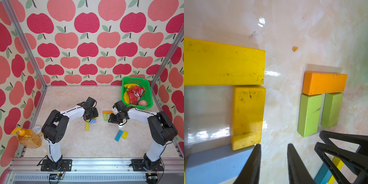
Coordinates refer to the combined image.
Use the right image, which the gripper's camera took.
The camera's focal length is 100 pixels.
* **forward distance from fingertips along the gripper's axis to the long yellow block at x=196, y=64:** 0.008 m
* **the short yellow block at x=247, y=118 lateral offset relative to the gripper:** 0.027 m left
* **the orange block at x=324, y=82 from gripper fingertips:** 0.105 m
* **jaw alignment to the light blue block at x=215, y=164:** 0.055 m left, then 0.011 m down
* **planar gripper move to the long yellow block at x=196, y=64:** 0.054 m left, then 0.071 m up
* **up/down move to align with the short yellow block at x=247, y=118 (tool frame):** 0.021 m up
* **measured depth of the light blue block at x=215, y=164:** 0.094 m
